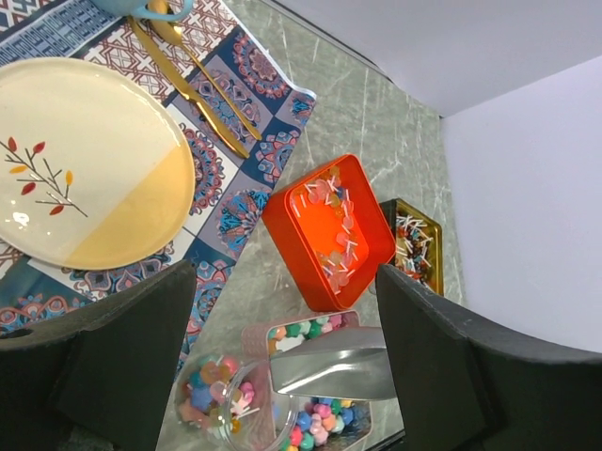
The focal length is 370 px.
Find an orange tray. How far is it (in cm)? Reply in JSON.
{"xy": [302, 235], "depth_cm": 47.2}
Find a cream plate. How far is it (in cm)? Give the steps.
Pixel: (97, 168)
Opposite edges: (97, 65), (97, 269)
Size in the image = 269 − 65 = 204 px
Actual size ≈ 20.7 cm
Distance = focal length × actual size ÷ size in the image = 370 × 20.7 ÷ 204 = 37.5 cm
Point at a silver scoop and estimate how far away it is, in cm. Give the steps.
Pixel: (341, 364)
Opposite edges: (333, 331), (333, 397)
Size in the image = 397 − 331 = 66 px
Actual size ≈ 6.2 cm
Distance = focal length × actual size ÷ size in the image = 370 × 6.2 ÷ 66 = 34.8 cm
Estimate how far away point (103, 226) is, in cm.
35.3
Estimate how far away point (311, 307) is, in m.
0.528
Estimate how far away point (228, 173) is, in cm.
47.6
